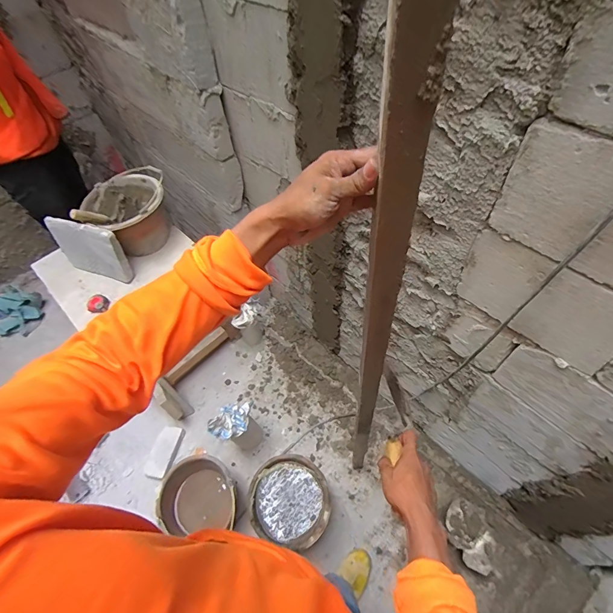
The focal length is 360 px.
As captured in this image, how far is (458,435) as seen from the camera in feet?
4.009

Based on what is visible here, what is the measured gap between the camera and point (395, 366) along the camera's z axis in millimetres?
1230

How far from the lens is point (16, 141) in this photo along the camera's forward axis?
1186 millimetres

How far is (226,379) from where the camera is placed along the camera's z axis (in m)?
1.643

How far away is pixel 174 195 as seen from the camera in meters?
1.550

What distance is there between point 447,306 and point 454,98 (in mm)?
456

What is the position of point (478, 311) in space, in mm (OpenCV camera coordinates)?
(382, 11, 791)

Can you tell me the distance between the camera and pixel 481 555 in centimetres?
111.5

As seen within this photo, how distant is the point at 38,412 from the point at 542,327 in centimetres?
77.6

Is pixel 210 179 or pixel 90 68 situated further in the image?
pixel 90 68

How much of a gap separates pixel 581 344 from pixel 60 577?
779 millimetres

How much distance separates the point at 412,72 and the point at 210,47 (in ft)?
2.757

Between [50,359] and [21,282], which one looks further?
[21,282]

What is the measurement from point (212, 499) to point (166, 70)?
4.464 feet

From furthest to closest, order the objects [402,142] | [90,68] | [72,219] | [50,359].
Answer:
[90,68] → [72,219] → [50,359] → [402,142]

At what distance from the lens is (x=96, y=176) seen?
1.864 meters

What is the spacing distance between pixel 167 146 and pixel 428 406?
1.338 meters

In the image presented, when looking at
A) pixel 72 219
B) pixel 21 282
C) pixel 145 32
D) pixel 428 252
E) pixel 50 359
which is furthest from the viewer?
pixel 21 282

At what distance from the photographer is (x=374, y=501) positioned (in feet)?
4.359

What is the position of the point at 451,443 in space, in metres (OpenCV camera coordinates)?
(0.515, 0.489, 1.272)

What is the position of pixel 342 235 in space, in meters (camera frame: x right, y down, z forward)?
(0.103, -0.203, 1.021)

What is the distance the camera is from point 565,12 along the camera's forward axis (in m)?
0.396

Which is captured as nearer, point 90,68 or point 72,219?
point 72,219
